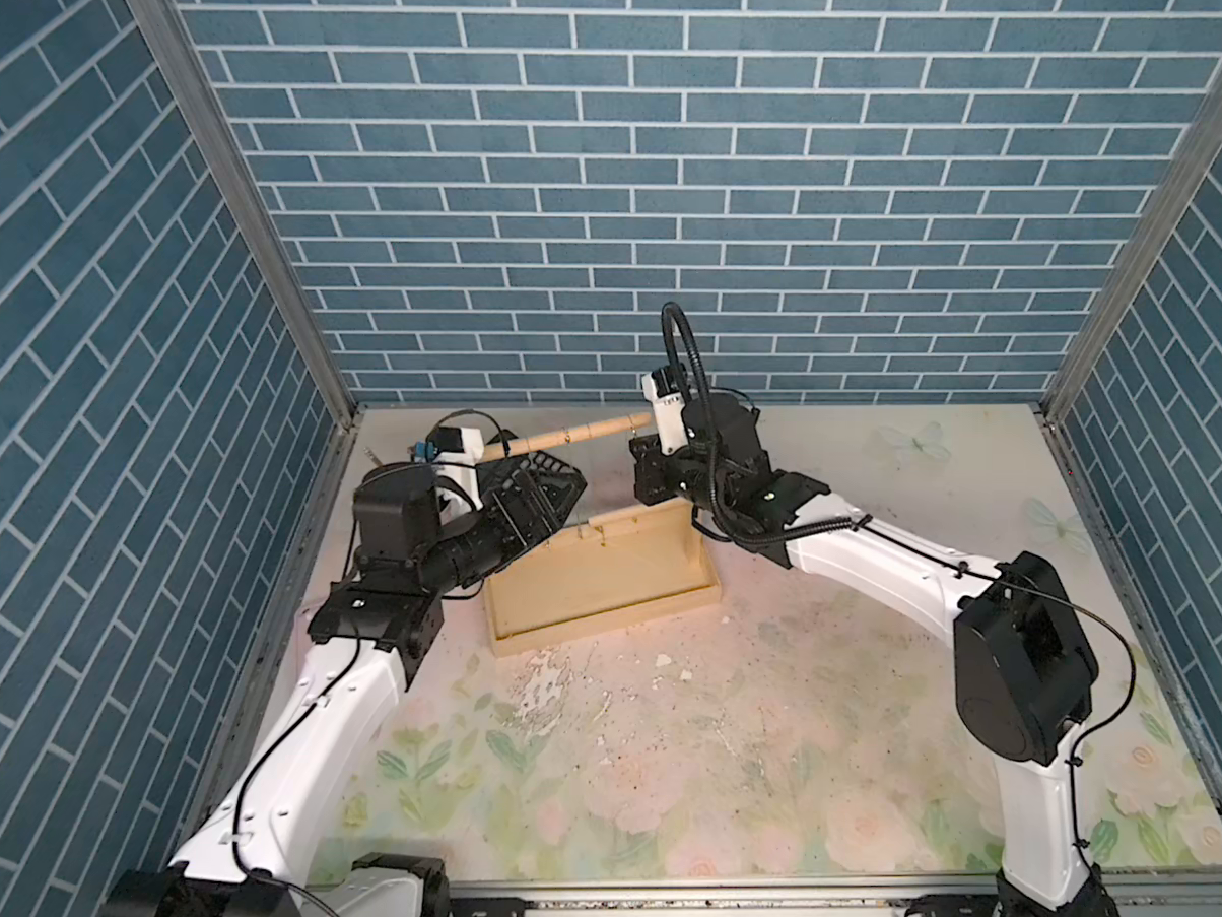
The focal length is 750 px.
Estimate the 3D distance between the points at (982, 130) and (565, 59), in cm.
51.1
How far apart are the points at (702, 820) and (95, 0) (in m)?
1.049
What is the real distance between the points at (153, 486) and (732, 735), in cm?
70.6
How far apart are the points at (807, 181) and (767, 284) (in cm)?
16.3
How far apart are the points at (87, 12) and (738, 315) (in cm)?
80.5
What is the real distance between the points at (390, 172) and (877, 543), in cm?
77.2
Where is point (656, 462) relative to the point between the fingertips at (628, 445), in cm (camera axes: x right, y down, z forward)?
3.5, 2.2, -9.5
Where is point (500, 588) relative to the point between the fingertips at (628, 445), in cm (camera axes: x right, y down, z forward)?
-18.0, 18.9, 11.7
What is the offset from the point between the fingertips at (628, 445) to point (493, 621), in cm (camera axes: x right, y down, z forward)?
-17.7, 22.4, 6.4
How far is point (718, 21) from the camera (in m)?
0.818
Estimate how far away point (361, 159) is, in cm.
94.5
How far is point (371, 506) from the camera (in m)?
0.583
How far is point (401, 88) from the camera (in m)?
0.877
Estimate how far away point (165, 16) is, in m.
0.795
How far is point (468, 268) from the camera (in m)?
1.065
